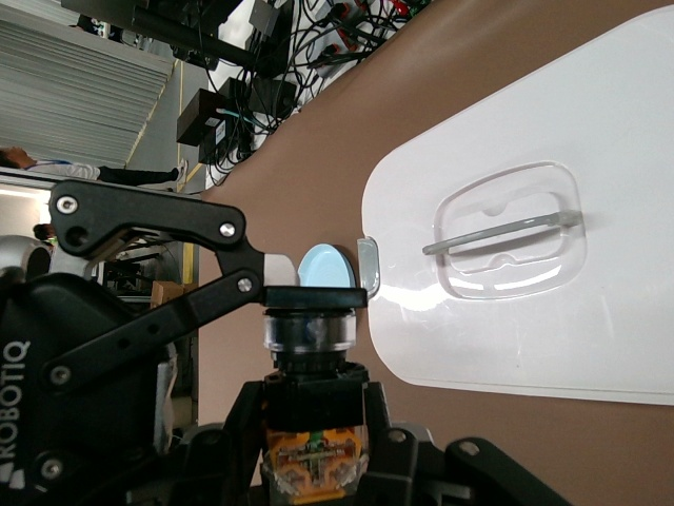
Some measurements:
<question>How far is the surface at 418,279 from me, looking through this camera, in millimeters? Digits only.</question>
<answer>389</answer>
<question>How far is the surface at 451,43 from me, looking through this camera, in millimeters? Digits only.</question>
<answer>565</answer>
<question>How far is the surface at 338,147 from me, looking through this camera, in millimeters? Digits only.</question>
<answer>762</answer>
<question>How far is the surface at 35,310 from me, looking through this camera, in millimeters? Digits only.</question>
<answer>113</answer>
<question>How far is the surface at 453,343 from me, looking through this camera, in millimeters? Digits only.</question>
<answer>351</answer>
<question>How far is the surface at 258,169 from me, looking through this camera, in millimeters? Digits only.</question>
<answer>1040</answer>
